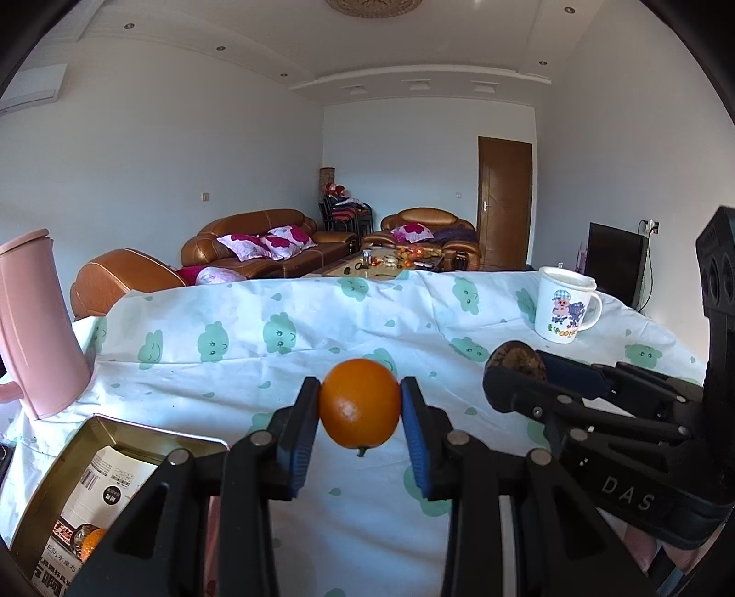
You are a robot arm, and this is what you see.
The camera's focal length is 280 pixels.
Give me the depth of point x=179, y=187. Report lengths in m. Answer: 2.080 metres.
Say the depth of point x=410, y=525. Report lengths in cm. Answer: 13.7 centimetres.
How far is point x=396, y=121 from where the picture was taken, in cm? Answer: 369.7 centimetres.
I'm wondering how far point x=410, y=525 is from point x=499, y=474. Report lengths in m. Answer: 0.113 metres.
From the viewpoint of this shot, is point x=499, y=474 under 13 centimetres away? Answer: Yes.
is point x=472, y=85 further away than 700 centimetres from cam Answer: No.
